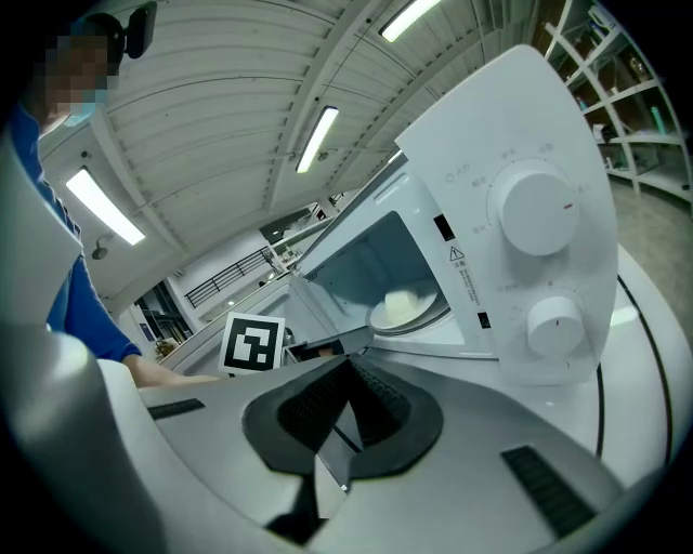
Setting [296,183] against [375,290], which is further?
[296,183]

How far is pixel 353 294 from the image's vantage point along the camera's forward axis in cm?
46.1

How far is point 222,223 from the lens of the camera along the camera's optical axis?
2625mm

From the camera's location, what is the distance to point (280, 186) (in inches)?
108.97

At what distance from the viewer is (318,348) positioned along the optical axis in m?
0.176

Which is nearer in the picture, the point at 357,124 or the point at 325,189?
the point at 357,124

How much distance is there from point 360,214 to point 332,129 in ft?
10.121

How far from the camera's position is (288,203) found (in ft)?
10.918

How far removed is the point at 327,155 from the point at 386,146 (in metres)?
1.994

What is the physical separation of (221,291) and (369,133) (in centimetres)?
529.4

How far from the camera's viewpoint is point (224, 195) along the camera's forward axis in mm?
2066

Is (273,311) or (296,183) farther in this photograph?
(296,183)

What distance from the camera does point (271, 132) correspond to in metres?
1.598

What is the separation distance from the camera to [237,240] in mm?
3940

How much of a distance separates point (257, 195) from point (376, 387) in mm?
3442

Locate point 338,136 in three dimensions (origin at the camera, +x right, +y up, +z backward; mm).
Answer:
(-151, 2471, -2399)

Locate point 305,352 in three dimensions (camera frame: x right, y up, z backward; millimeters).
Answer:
(-45, -85, -168)
